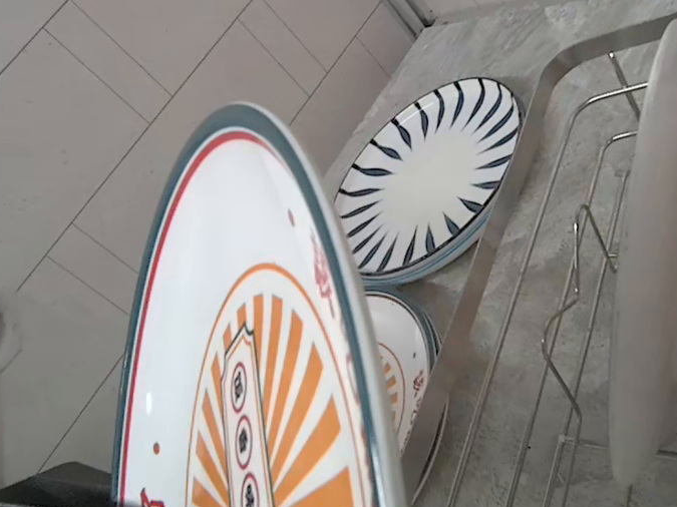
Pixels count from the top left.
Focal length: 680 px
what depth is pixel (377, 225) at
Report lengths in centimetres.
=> 59.7 centimetres.
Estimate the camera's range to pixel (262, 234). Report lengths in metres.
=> I'd say 0.157 metres.
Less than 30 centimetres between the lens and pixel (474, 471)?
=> no
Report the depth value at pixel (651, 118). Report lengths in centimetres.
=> The camera is 21.9 centimetres from pixel (651, 118).
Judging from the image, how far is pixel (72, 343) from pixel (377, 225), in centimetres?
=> About 34.0 centimetres.
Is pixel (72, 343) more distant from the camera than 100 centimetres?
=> no
